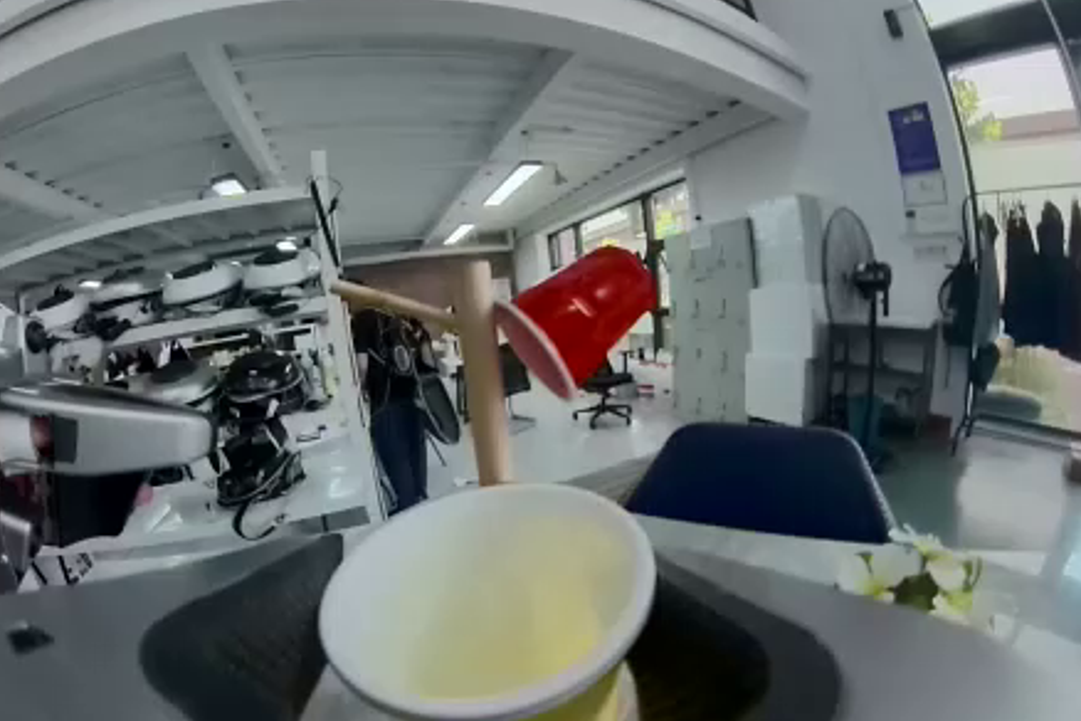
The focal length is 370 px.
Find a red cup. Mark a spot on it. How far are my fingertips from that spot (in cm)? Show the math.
Where the fingertips would meet: at (465, 533), depth ~ 10.7 cm
Red cup: at (563, 324), depth ~ 18.1 cm
Forward = object depth - fingertip depth = 18.1 - 10.7 = 7.4 cm
Right of the fingertips ~ 4.4 cm
Down from the fingertips ~ -7.0 cm
Distance = sqrt(forward**2 + right**2 + down**2) = sqrt(7.4**2 + 4.4**2 + (-7.0)**2) = 11.1 cm
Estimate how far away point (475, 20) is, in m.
1.32
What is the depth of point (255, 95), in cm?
183.7
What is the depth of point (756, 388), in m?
2.52
